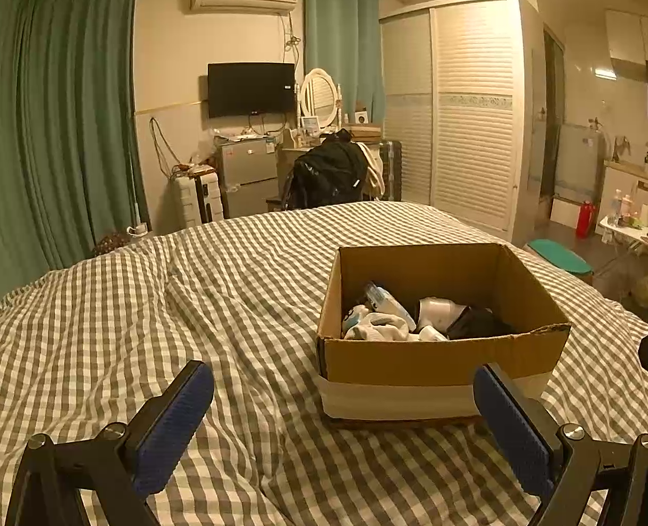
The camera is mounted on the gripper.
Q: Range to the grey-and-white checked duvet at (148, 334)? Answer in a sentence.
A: In this image, the depth of the grey-and-white checked duvet at (148, 334) is roughly 0.34 meters.
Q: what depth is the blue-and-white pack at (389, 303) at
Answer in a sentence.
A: Measured from the camera, the blue-and-white pack at (389, 303) is 0.33 meters away.
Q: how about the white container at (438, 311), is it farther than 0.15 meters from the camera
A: Yes
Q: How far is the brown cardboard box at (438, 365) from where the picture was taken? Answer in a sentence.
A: Measured from the camera, the brown cardboard box at (438, 365) is 0.22 meters away.
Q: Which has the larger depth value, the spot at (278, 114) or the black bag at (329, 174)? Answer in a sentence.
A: Given the spot at (278, 114) and the black bag at (329, 174), the farther one from the lens is the spot at (278, 114).
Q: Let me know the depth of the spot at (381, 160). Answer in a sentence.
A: The spot at (381, 160) lies at roughly 2.67 meters from the camera.
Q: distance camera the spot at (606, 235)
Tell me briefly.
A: The depth of the spot at (606, 235) is 2.23 meters.
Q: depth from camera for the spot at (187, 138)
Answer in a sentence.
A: The distance from the camera to the spot at (187, 138) is 2.12 meters.
